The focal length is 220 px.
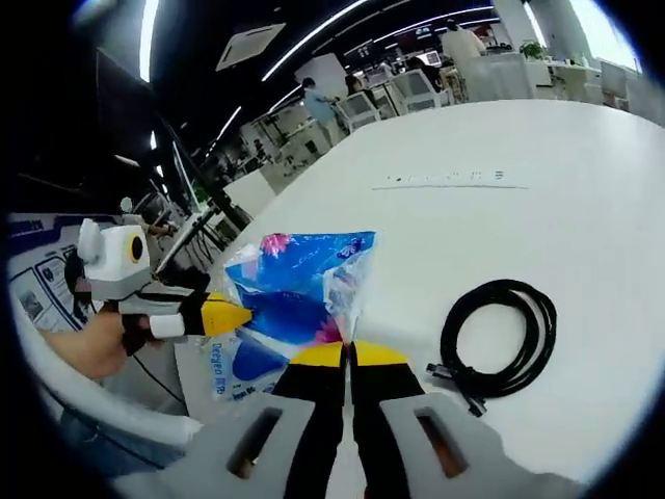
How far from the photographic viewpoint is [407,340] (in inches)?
7.39

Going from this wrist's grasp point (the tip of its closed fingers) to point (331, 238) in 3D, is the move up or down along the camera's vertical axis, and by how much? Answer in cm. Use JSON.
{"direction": "up", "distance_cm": 5.9}

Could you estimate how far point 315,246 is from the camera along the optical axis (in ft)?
0.591

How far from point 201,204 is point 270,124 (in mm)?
5276

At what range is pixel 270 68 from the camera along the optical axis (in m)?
3.620

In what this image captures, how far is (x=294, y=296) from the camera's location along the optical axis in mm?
151

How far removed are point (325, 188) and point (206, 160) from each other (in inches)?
214.26

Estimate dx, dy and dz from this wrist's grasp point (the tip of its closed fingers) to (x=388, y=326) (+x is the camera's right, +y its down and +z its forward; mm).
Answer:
(34, 30, 82)

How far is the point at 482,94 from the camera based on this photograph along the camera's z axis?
2.977 feet

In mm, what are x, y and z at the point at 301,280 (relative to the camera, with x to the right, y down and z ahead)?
(-31, 28, 161)

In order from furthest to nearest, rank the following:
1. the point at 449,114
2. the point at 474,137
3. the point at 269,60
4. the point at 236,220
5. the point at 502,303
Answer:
the point at 269,60, the point at 236,220, the point at 449,114, the point at 474,137, the point at 502,303

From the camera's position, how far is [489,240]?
214mm

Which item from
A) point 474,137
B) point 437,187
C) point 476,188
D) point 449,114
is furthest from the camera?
point 449,114

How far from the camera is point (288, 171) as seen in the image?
15.035 ft

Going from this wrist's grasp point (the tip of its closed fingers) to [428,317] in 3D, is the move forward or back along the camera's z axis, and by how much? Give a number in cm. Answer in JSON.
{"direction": "forward", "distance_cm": 6.7}

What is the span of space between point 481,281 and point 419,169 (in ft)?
0.944

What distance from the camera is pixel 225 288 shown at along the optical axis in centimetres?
18.4

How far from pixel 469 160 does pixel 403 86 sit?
2.284 metres

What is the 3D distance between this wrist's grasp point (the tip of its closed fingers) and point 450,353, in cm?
8.4

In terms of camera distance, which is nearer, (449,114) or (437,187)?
(437,187)

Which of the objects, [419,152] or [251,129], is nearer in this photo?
[419,152]

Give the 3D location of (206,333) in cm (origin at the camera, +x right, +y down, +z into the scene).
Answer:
(-11.7, 7.7, 14.9)

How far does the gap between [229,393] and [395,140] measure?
2.383ft

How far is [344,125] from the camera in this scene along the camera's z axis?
3.303m

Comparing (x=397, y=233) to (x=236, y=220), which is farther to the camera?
(x=236, y=220)

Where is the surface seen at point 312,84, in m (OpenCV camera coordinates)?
(-0.515, -2.596, 2.893)

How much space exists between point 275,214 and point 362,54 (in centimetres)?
334.2
